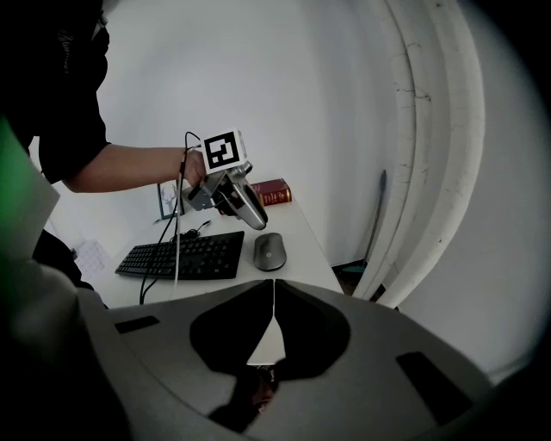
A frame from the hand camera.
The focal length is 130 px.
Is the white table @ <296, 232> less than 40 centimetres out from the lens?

yes

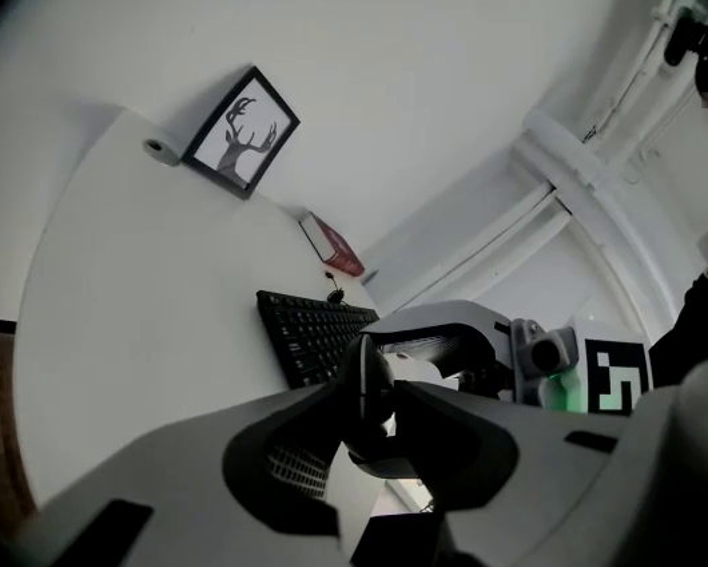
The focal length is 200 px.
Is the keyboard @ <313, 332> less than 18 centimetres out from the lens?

no

